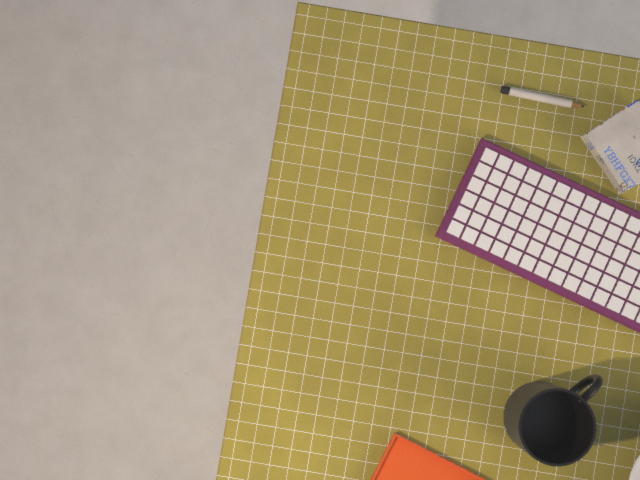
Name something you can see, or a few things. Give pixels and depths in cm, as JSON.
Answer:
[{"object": "mug", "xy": [553, 420], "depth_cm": 134.1}]

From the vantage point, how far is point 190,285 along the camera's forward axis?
1.99 meters

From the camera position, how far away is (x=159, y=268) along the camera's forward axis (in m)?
2.00

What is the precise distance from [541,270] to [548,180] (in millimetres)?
107

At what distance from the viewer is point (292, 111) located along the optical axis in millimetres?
1363

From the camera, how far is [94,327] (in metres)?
1.99

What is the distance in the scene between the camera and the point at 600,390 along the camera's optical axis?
1.35m

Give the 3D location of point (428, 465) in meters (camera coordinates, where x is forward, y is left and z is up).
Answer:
(1.339, -0.129, -0.267)

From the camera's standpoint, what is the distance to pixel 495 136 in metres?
1.36

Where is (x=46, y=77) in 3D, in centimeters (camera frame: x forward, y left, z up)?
(201.2, 48.7, 29.0)

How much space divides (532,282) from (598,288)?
7.7cm

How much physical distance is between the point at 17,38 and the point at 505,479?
1.20m

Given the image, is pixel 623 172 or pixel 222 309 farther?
pixel 222 309

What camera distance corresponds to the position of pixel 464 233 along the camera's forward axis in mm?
1339

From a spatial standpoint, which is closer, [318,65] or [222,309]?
[318,65]

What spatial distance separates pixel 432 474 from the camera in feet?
4.39

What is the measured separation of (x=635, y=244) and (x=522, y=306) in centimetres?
15.2
